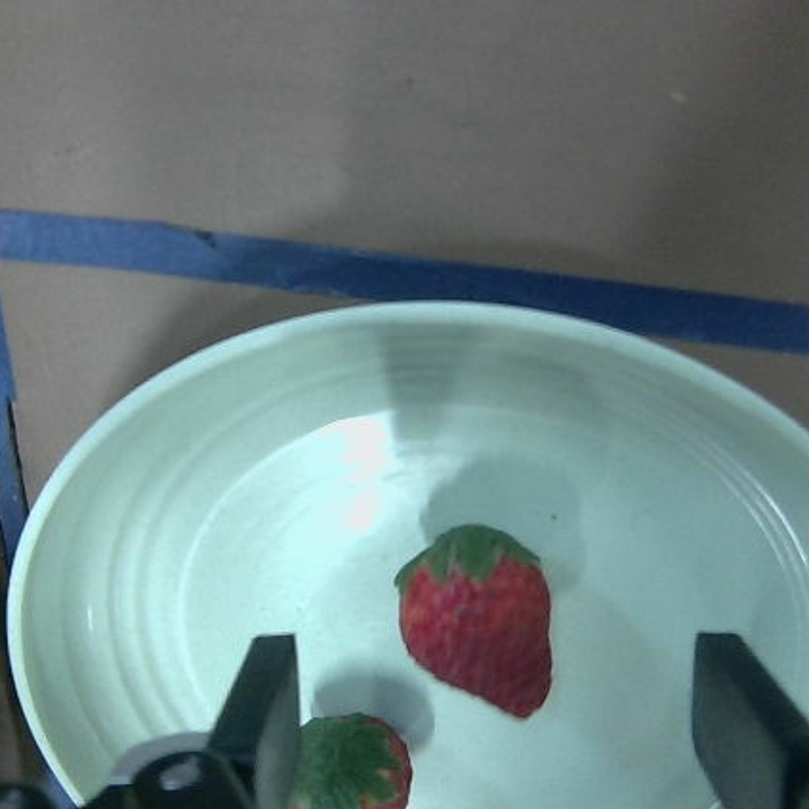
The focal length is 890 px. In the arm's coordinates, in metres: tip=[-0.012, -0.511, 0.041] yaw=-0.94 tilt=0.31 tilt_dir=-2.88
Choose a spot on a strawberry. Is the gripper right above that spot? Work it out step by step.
Strawberry: at (474, 590)
Where the gripper would land: (502, 600)
Gap right in the image ≈ -0.005 m
Gap up in the image ≈ 0.001 m
Image right, in the arm's axes = (cos(yaw), sin(yaw)) = (cos(-0.94), sin(-0.94)) = (0.590, -0.808)
Image up, in the arm's axes = (-sin(yaw), cos(yaw)) = (0.808, 0.590)
Move = gap right * image right + gap up * image up = -0.005 * (0.590, -0.808) + 0.001 * (0.808, 0.590) = (-0.002, 0.005) m
Target = tip + move = (-0.012, -0.511) + (-0.002, 0.005) = (-0.014, -0.506) m
Length of the move = sqrt((-0.002)^2 + 0.005^2) = 0.005 m
Lined up (within 0.02 m)? 0.005 < 0.02, so yes
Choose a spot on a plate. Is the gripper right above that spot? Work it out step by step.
Plate: at (252, 495)
Where the gripper would land: (502, 600)
Gap right in the image ≈ -0.053 m
Gap up in the image ≈ 0.014 m
Image right, in the arm's axes = (cos(yaw), sin(yaw)) = (cos(-0.94), sin(-0.94)) = (0.590, -0.808)
Image up, in the arm's axes = (-sin(yaw), cos(yaw)) = (0.808, 0.590)
Move = gap right * image right + gap up * image up = -0.053 * (0.590, -0.808) + 0.014 * (0.808, 0.590) = (-0.020, 0.051) m
Target = tip + move = (-0.012, -0.511) + (-0.020, 0.051) = (-0.032, -0.460) m
Length of the move = sqrt((-0.020)^2 + 0.051^2) = 0.055 m
Lined up (within 0.02 m)? 0.055 >= 0.02, so no
